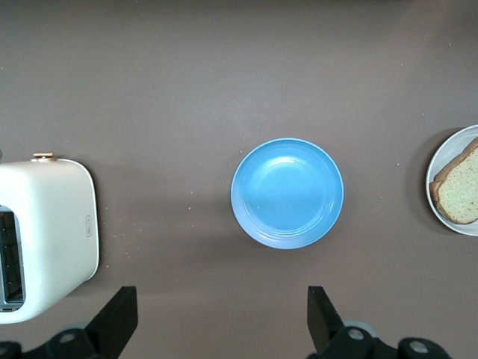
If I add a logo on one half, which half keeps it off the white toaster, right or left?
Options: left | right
right
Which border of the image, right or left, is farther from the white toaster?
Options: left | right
right
